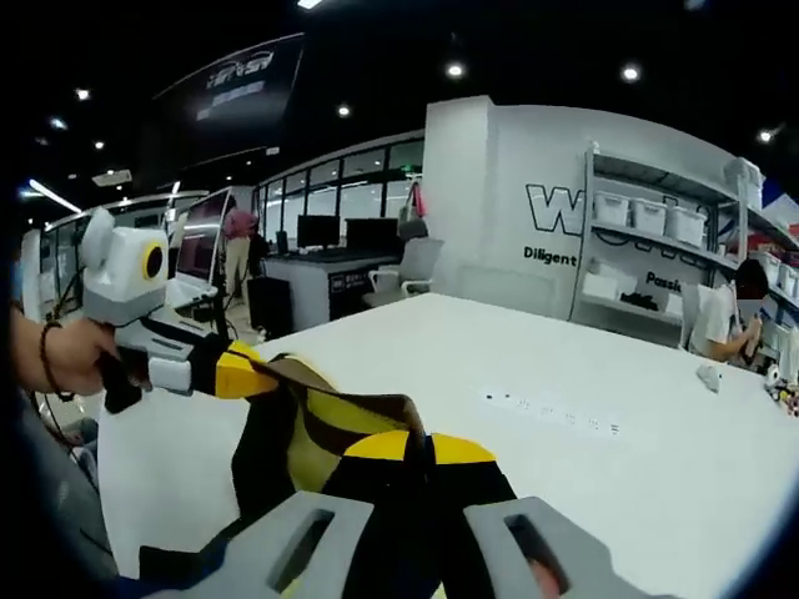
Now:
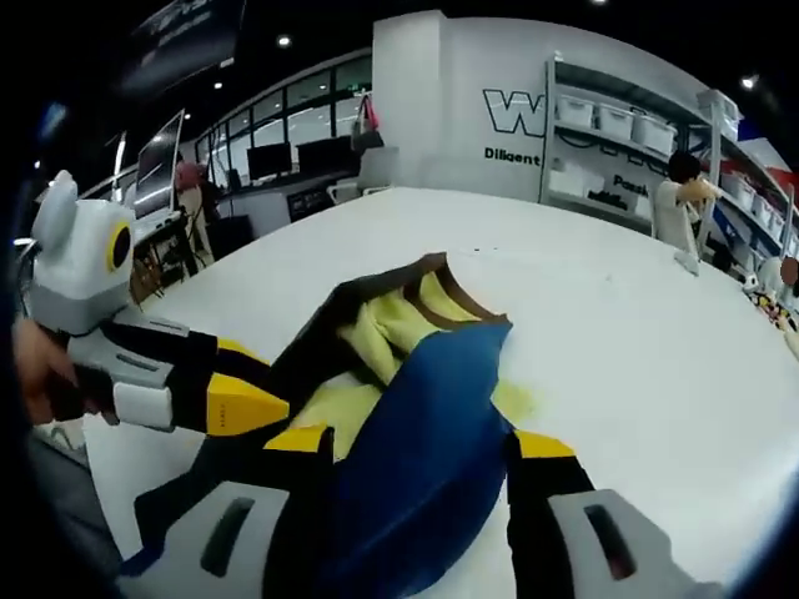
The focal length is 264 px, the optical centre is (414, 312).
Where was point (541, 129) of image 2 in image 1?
[579, 227]
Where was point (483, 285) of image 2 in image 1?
[485, 440]
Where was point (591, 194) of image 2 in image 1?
[623, 296]
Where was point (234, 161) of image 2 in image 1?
[285, 221]
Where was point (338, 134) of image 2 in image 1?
[387, 214]
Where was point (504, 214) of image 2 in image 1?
[530, 339]
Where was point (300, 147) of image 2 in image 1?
[349, 222]
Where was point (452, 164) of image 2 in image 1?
[488, 273]
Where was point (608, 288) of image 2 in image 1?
[611, 438]
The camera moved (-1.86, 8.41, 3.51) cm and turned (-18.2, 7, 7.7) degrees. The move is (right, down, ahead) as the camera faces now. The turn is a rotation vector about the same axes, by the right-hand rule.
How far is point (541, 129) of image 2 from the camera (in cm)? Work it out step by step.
In image 1: (579, 227)
Lens distortion: too large to triangulate
Estimated depth ≈ 175.8 cm
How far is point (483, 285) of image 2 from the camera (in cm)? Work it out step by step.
In image 1: (485, 440)
Lens distortion: too large to triangulate
Estimated depth ≈ 31.6 cm
